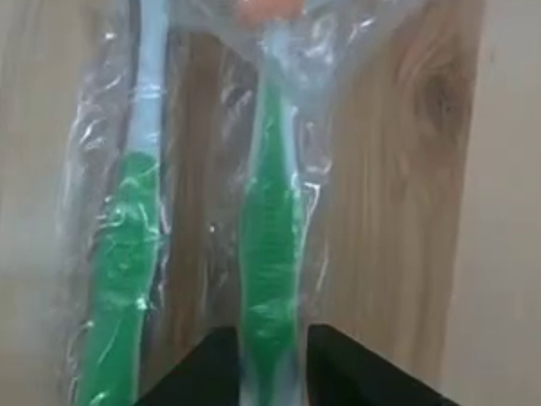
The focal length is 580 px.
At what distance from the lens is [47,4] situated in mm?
118

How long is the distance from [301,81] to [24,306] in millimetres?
72

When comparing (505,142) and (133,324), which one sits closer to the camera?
(133,324)

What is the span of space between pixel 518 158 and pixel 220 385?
8.7 centimetres

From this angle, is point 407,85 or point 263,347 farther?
point 407,85

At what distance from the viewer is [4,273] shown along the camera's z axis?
4.29 inches

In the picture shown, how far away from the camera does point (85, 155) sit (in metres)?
0.115

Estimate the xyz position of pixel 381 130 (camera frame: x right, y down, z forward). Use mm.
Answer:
(23, -15, 126)

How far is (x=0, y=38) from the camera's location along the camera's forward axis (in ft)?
0.380

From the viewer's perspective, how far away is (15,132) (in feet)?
0.372

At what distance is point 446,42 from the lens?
0.431 ft

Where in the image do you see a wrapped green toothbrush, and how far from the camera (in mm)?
[268,277], 111 mm

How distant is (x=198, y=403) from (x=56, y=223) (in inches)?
2.26

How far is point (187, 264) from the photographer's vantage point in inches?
4.49

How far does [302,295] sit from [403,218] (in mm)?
27

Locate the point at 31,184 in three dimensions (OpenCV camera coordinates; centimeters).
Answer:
(-4.7, -0.4, 11.2)

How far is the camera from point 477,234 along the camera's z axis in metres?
0.126
